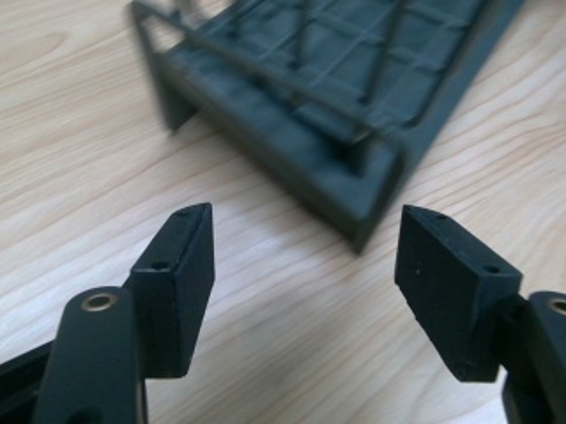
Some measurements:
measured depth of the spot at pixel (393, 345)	12.5 centimeters
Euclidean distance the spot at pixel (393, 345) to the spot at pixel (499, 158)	9.7 centimeters
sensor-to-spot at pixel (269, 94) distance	13.0 centimeters
